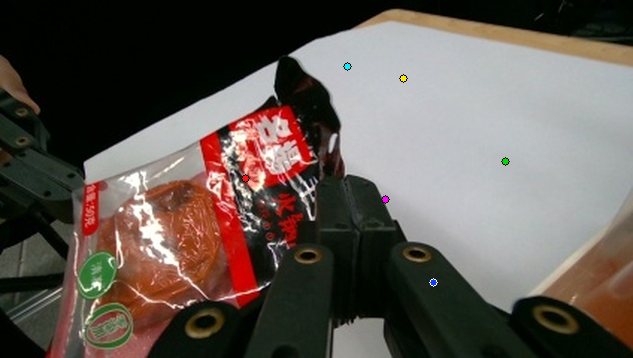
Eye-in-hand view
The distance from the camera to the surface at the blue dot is 61 millimeters.
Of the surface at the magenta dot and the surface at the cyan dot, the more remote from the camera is the surface at the cyan dot.
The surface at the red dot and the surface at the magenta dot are 149 millimeters apart.
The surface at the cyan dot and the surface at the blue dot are 429 millimeters apart.
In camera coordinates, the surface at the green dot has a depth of 265 millimeters.
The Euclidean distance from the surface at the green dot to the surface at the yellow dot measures 175 millimeters.
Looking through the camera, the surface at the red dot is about 150 millimeters away.
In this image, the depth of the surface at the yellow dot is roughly 394 millimeters.
